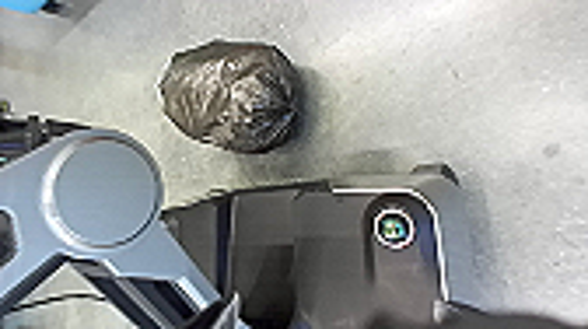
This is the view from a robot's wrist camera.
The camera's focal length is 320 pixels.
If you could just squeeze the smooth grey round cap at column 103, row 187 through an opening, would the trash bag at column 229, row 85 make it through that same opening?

No.

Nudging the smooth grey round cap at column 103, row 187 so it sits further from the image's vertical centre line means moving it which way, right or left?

Left.

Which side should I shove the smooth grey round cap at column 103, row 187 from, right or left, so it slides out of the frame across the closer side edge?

Right.

